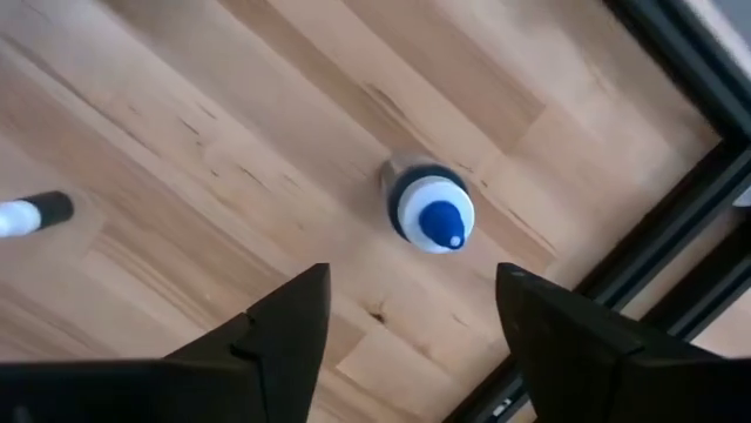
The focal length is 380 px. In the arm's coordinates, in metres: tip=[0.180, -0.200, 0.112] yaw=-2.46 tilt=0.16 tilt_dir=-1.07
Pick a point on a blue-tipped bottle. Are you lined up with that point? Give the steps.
Blue-tipped bottle: at (431, 209)
Going straight down, the gripper lands at: (406, 245)
Gap right in the picture ~ 0.008 m
Gap up in the picture ~ 0.015 m
Picture right, in the arm's axes = (cos(yaw), sin(yaw)) = (cos(-2.46), sin(-2.46)) = (-0.777, -0.630)
Picture up, in the arm's axes = (-sin(yaw), cos(yaw)) = (0.630, -0.777)
Move = gap right * picture right + gap up * picture up = 0.008 * (-0.777, -0.630) + 0.015 * (0.630, -0.777) = (0.003, -0.017) m
Target = tip + move = (0.180, -0.200) + (0.003, -0.017) = (0.183, -0.217) m
Length of the move = sqrt(0.003**2 + (-0.017)**2) = 0.017 m
Lined up (within 0.02 m)? 0.017 < 0.02, so yes
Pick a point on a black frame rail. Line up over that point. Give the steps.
Black frame rail: at (692, 176)
Going straight down, the gripper lands at: (406, 245)
Gap right in the picture ~ 0.184 m
Gap up in the picture ~ 0.016 m
Picture right, in the arm's axes = (cos(yaw), sin(yaw)) = (cos(-2.46), sin(-2.46)) = (-0.777, -0.630)
Picture up, in the arm's axes = (-sin(yaw), cos(yaw)) = (0.630, -0.777)
Move = gap right * picture right + gap up * picture up = 0.184 * (-0.777, -0.630) + 0.016 * (0.630, -0.777) = (-0.133, -0.128) m
Target = tip + move = (0.180, -0.200) + (-0.133, -0.128) = (0.047, -0.328) m
Length of the move = sqrt((-0.133)**2 + (-0.128)**2) = 0.185 m
Lined up already (within 0.02 m)? 0.185 >= 0.02, so no
